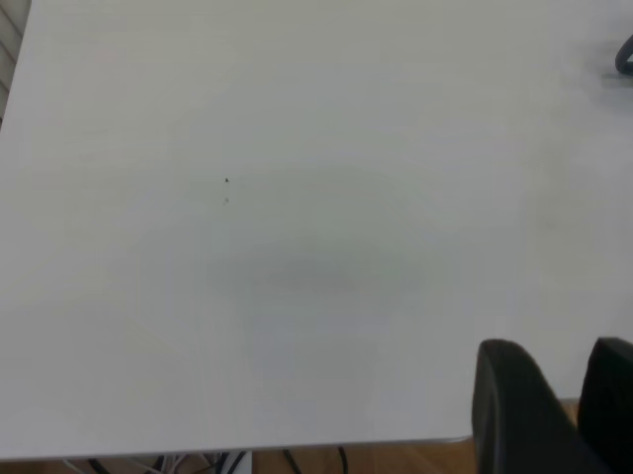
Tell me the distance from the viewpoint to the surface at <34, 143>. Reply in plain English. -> It's roughly 55.8 centimetres from the lens.
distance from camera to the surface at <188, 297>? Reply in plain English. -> It's roughly 49.0 centimetres from the lens.
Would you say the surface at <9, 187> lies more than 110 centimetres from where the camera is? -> no
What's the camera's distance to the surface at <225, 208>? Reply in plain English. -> Close to 52.5 centimetres.
